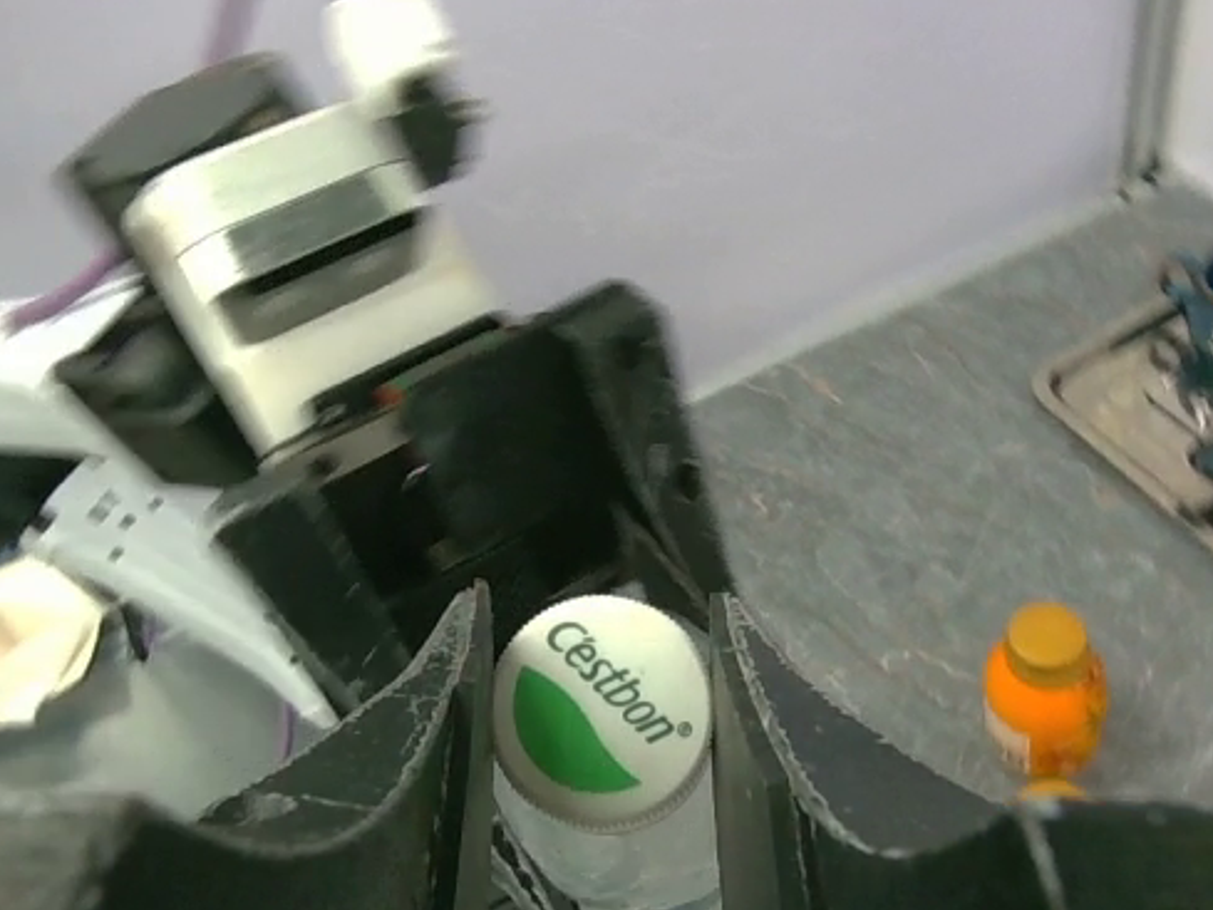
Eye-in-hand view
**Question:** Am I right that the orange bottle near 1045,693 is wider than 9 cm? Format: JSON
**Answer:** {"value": false}

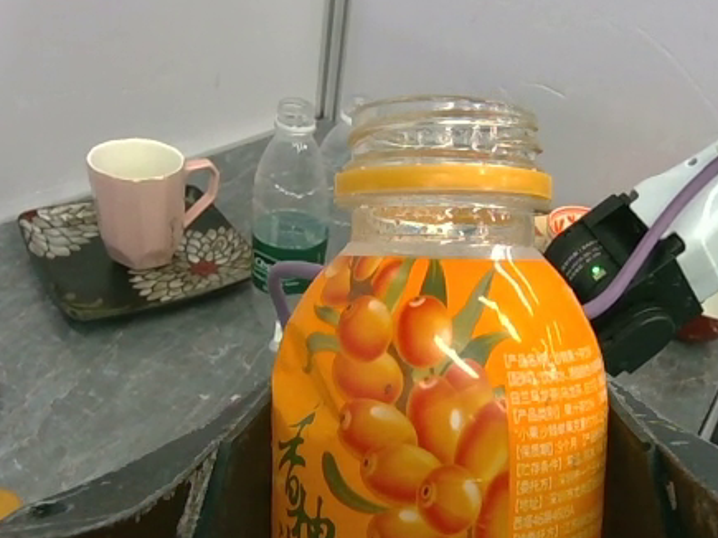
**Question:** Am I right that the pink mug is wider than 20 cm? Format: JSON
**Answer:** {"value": false}

